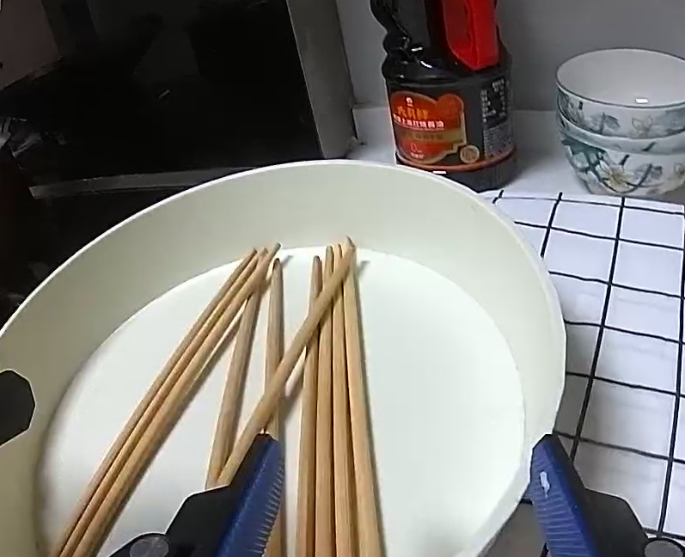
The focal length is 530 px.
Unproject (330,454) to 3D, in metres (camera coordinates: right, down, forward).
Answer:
(-0.006, 0.074, 0.215)

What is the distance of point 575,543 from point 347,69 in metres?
0.496

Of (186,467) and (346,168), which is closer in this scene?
(186,467)

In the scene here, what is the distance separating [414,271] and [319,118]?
22.3 centimetres

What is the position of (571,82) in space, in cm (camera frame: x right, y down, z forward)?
(16.2, -14.8, 34.3)

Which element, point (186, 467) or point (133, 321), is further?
point (133, 321)

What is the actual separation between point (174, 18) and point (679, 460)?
515mm

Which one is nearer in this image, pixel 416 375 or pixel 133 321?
pixel 416 375

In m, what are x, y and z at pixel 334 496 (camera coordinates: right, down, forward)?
(-0.005, 0.087, 0.201)

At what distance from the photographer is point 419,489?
197mm

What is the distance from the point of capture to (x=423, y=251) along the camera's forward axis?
297 mm

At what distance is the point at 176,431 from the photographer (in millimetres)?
248

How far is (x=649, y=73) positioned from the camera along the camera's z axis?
32.7cm

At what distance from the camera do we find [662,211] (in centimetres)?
31.3

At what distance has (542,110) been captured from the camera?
0.435m

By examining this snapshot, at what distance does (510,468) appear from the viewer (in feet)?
0.636

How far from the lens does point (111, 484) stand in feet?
0.738

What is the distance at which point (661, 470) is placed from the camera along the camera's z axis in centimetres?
19.4

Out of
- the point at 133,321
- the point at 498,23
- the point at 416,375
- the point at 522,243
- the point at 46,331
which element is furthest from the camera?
the point at 498,23

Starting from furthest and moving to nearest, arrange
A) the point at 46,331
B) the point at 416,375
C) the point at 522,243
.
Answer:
the point at 46,331 > the point at 416,375 > the point at 522,243

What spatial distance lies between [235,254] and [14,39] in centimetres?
51.1

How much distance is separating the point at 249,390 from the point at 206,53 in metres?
0.338

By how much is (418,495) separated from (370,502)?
0.020 m
